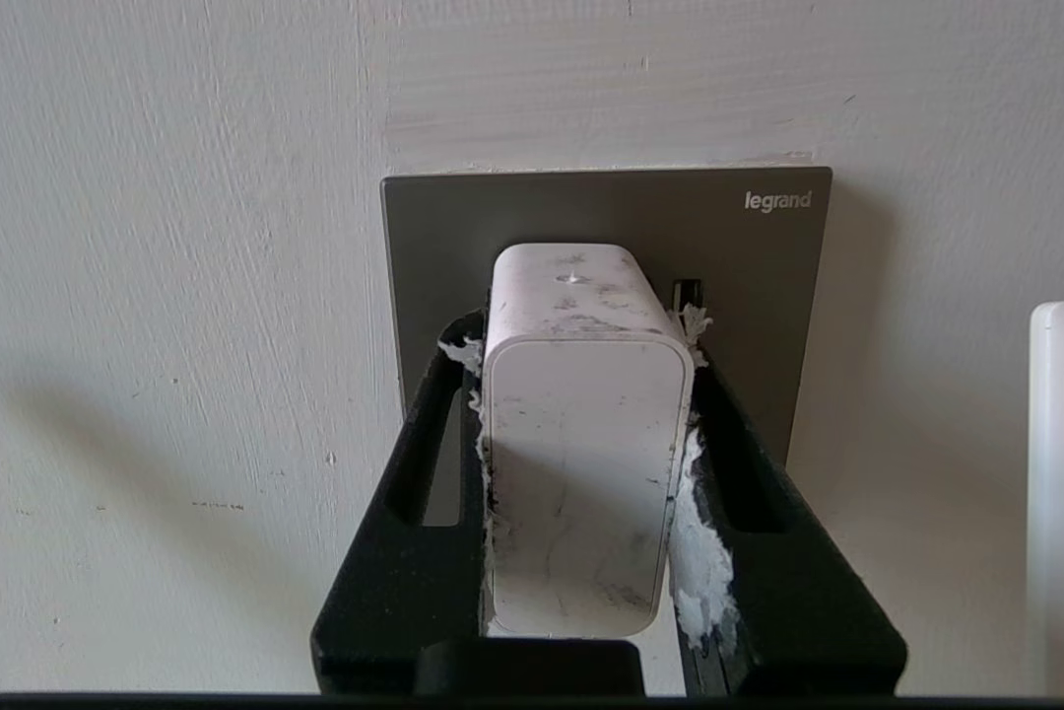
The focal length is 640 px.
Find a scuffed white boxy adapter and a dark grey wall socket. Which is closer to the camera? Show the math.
Scuffed white boxy adapter: pixel (587, 371), depth: about 9.7 cm
Dark grey wall socket: pixel (719, 228), depth: about 13.7 cm
Depths: 9.7 < 13.7
Answer: scuffed white boxy adapter
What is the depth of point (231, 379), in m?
0.16
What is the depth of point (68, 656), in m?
0.20
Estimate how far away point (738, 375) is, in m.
0.15
